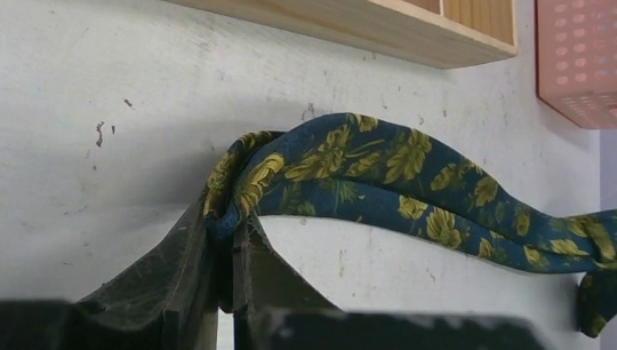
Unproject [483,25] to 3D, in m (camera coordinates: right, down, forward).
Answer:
(0.117, -0.101, 0.349)

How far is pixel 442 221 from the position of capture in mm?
347

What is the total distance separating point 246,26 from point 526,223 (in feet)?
1.065

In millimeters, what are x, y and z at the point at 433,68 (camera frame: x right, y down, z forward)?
(86, -75, 359)

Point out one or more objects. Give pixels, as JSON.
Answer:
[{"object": "dark navy tie", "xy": [400, 181]}]

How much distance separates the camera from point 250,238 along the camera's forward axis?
0.363 ft

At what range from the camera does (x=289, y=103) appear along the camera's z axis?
0.240 meters

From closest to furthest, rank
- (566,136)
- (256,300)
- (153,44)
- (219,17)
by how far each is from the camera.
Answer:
(256,300) < (153,44) < (219,17) < (566,136)

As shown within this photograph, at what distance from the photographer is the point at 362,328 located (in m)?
0.033

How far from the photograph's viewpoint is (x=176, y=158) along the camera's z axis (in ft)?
0.616

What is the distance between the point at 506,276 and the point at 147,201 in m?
0.366

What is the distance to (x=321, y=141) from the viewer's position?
0.701ft

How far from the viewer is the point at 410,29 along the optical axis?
253mm

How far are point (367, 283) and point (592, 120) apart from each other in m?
0.455

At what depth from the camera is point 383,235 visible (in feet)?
0.992

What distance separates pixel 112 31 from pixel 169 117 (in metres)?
0.038

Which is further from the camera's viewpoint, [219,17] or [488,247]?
[488,247]

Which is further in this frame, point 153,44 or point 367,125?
point 367,125
